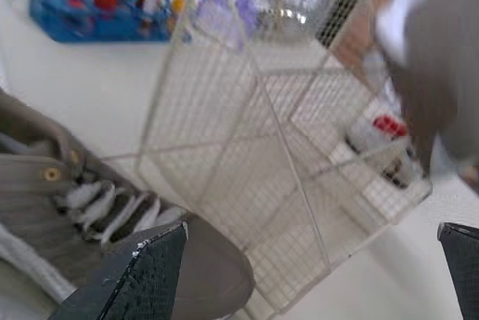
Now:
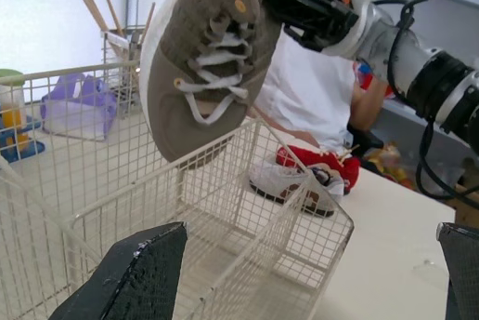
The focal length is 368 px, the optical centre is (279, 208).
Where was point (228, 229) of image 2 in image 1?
[321, 157]
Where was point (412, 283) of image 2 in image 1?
hidden
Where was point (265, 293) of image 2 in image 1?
[334, 219]
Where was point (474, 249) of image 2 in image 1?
on the gripper
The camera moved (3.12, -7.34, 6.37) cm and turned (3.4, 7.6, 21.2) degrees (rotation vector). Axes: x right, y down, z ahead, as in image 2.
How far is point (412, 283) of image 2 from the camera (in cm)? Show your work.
In image 1: hidden, so can't triangulate
Depth by eye ≈ 53.3 cm
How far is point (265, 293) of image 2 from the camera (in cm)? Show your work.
In image 1: (334, 219)
Lens distortion: small
With the camera's turn undone = (334, 219) rotated by (-3.4, -7.6, -21.2) degrees = (290, 229)
Parallax in y = 229 - 293 = -64 px
Pixels from centre = 229 - 208 = 21 px
Depth = (focal length · move down - pixels from centre · move ahead) / parallax = (368 · (-7.34) - 21 · 6.37) / (-64) = (-2701.12 - 133.77) / (-64) = -2834.89 / (-64) = 44.3 cm
